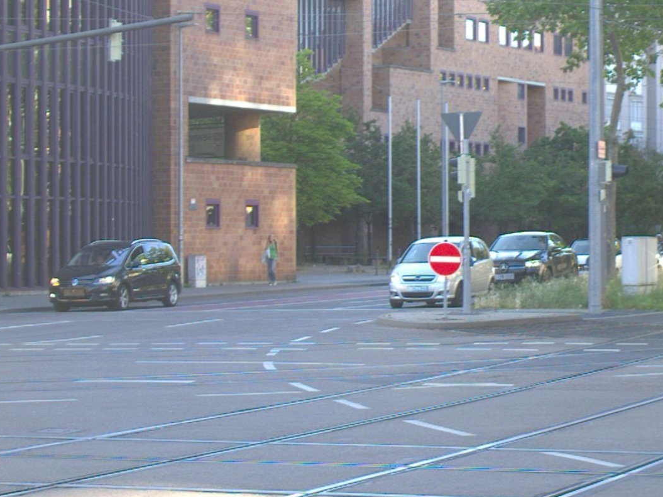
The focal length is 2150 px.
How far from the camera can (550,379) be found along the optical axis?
80.4 ft

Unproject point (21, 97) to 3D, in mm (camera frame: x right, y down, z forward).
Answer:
(-8563, -4141, 59572)

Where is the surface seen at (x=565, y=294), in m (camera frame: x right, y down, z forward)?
(5.08, 0.99, 46.75)

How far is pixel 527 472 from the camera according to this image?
1486cm

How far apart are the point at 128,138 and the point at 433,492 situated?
52292 millimetres

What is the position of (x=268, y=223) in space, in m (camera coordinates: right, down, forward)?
(-2.22, -0.89, 75.67)

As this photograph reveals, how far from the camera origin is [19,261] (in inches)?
2341

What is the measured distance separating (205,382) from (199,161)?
47650mm

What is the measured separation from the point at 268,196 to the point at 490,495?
205ft

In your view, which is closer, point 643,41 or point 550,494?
point 550,494

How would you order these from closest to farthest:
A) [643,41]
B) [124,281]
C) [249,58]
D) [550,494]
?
1. [550,494]
2. [124,281]
3. [643,41]
4. [249,58]

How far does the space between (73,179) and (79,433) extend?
1738 inches

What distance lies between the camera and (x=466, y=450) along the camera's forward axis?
53.9 feet

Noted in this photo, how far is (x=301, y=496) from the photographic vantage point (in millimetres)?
13481

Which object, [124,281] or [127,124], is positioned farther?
[127,124]

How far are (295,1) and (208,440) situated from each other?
6066cm

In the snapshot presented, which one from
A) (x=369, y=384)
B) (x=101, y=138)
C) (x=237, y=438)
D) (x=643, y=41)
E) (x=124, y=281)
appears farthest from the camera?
(x=101, y=138)

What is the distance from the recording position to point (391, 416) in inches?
774

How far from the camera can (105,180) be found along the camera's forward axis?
63454 millimetres

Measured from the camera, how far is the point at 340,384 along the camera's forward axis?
2412cm

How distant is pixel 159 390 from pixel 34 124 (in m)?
37.5

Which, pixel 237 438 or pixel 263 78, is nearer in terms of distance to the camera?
pixel 237 438

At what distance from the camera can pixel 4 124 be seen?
2328 inches
